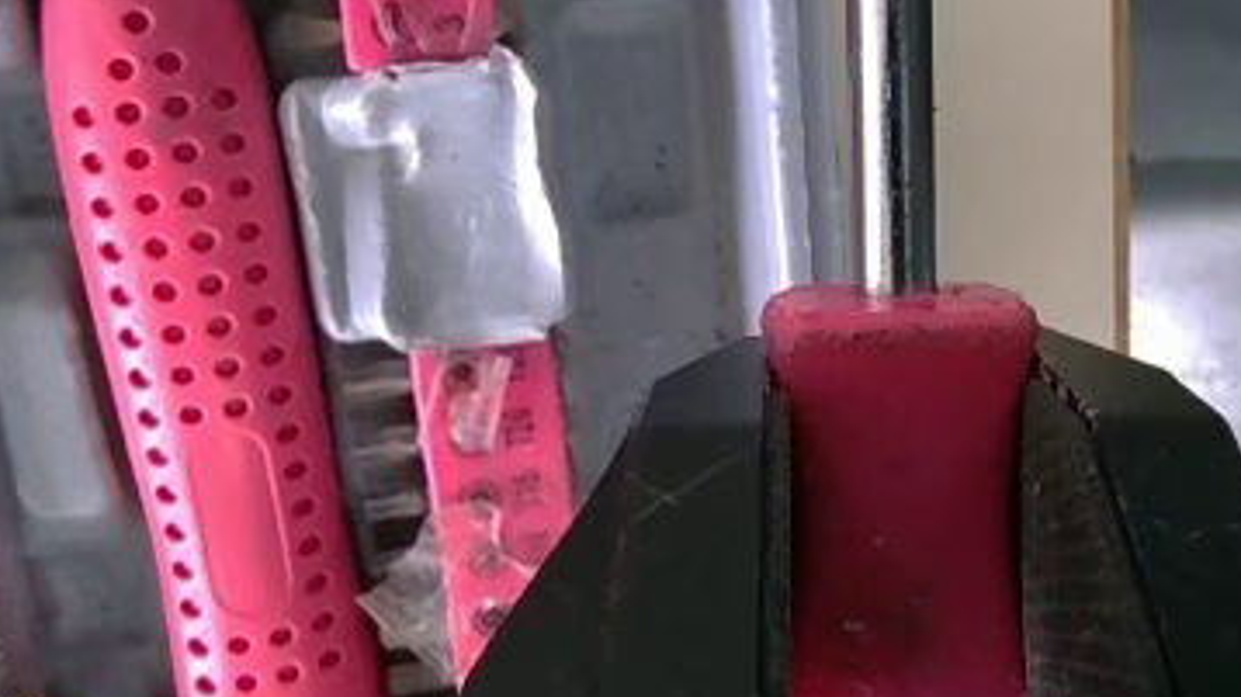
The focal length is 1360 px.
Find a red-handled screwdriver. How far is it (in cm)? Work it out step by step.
Location: (154, 74)
Opposite edges: (58, 130), (265, 88)
Size in pixels = √((265 - 58)² + (130 - 88)²) = 211 px
True size ≈ 2.1 cm
Depth = focal length · true size / size in pixels = 1360 · 2.1 / 211 = 13.5 cm
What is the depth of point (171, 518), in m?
0.15
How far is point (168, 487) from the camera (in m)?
0.15
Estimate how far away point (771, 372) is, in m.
0.09
